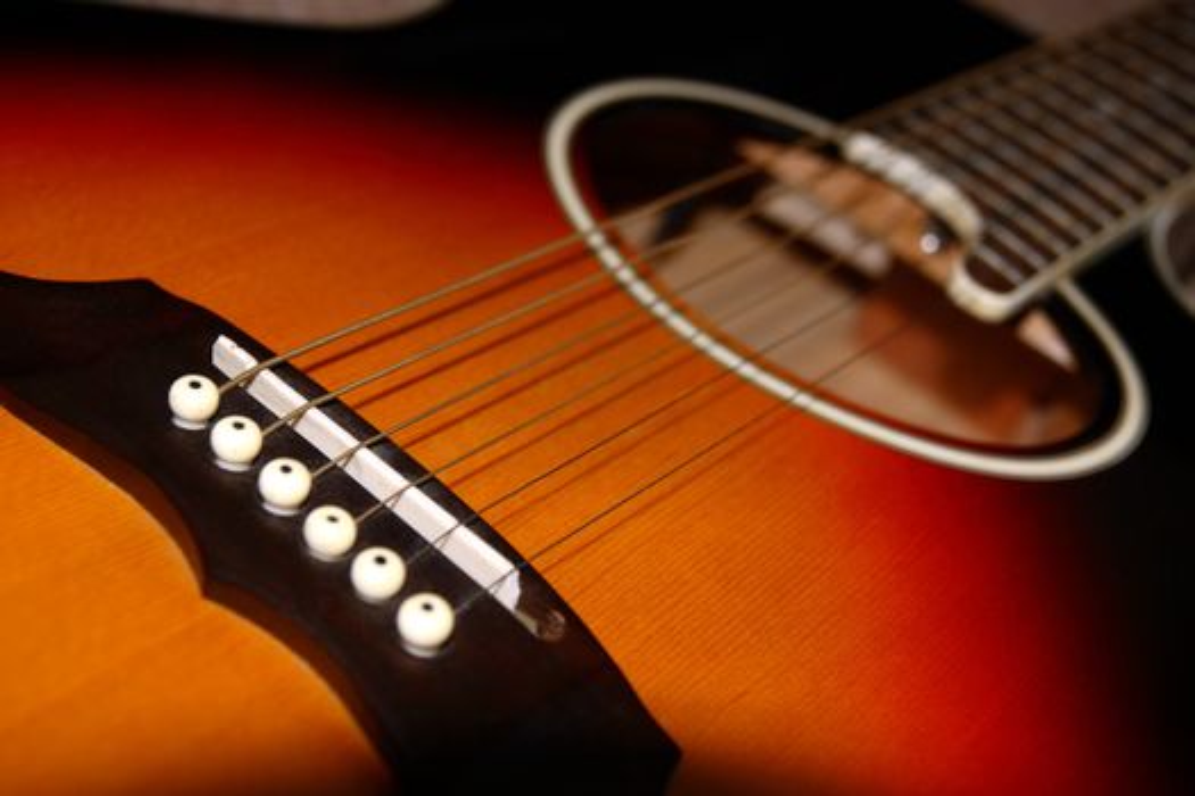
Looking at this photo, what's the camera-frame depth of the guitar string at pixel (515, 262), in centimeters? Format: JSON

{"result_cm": 34.3}

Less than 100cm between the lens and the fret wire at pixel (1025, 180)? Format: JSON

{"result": true}

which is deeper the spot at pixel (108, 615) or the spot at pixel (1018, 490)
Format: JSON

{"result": "spot at pixel (1018, 490)"}

